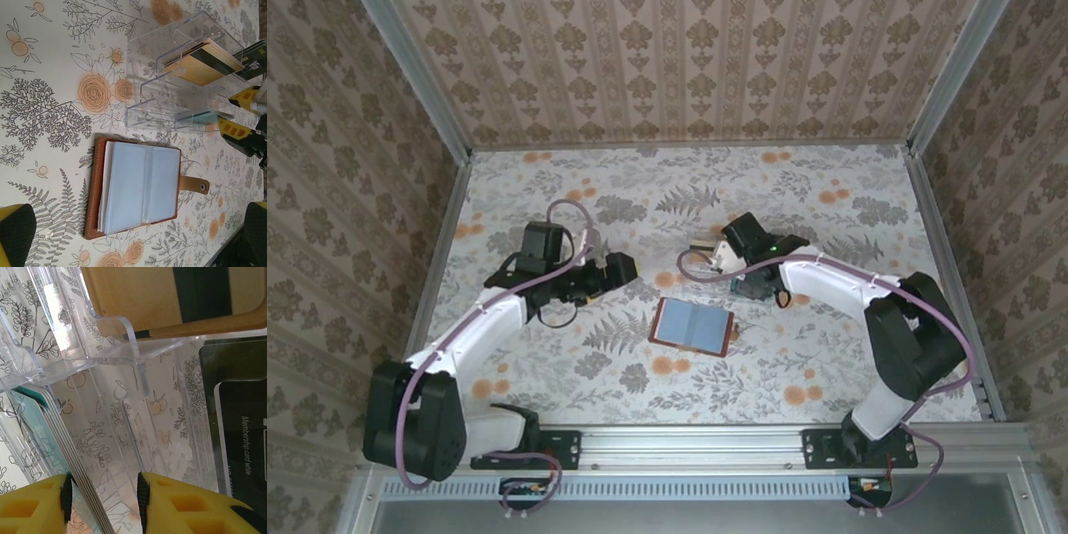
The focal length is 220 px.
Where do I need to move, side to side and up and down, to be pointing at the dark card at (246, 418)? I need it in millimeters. Right: 47 mm, up: 35 mm.
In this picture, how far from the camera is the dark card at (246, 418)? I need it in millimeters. 73 mm.
